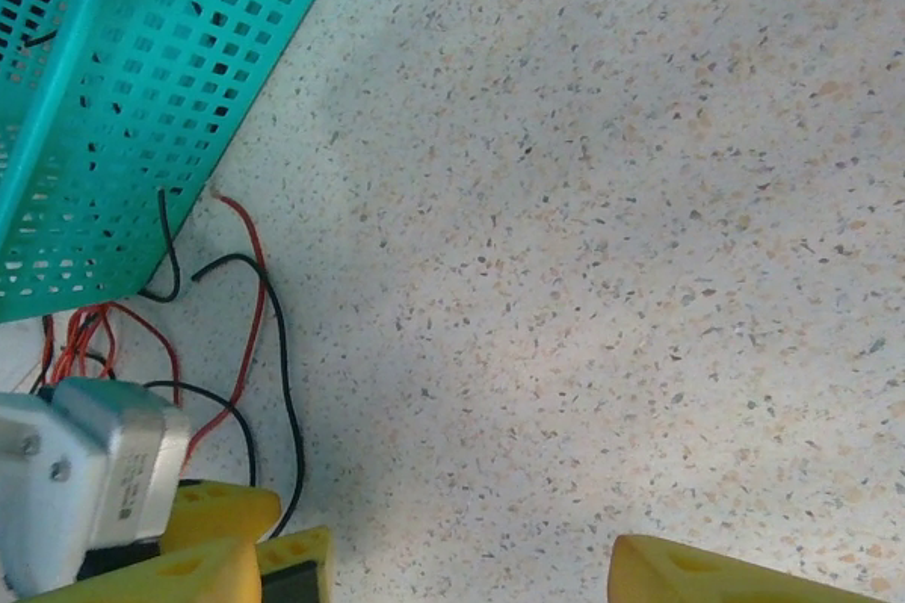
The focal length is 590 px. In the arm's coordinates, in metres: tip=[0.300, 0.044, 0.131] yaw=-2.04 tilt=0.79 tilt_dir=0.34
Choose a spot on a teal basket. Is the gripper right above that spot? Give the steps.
Teal basket: at (67, 127)
Spot straight below the gripper: (653, 467)
Error right in the image ≈ -0.200 m
Error up in the image ≈ 0.133 m
Image right, in the arm's axes = (cos(yaw), sin(yaw)) = (cos(-2.04), sin(-2.04)) = (-0.452, -0.892)
Image up, in the arm's axes = (-sin(yaw), cos(yaw)) = (0.892, -0.452)
Move = error right · image right + error up · image up = -0.200 · (-0.452, -0.892) + 0.133 · (0.892, -0.452) = (0.209, 0.118) m
Target = tip + move = (0.300, 0.044) + (0.209, 0.118) = (0.509, 0.162) m
Distance to move = √(0.209² + 0.118²) = 0.240 m
Lined up (within 0.02 m)? 0.240 ≥ 0.02, so no
